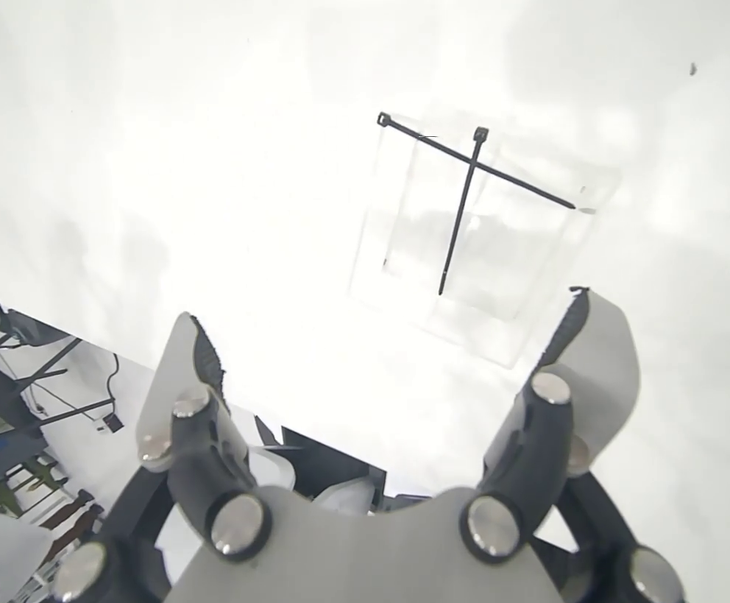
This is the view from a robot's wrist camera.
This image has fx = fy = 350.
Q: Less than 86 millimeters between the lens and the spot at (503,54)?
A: No.
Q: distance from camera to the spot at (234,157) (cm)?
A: Approximately 23.3 centimeters.
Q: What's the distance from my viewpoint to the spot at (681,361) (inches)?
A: The camera is 6.2 inches from the spot at (681,361).
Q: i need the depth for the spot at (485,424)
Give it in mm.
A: The depth is 226 millimeters.
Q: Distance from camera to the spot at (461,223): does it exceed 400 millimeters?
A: No.
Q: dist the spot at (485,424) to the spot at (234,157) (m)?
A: My estimate is 0.255 meters.
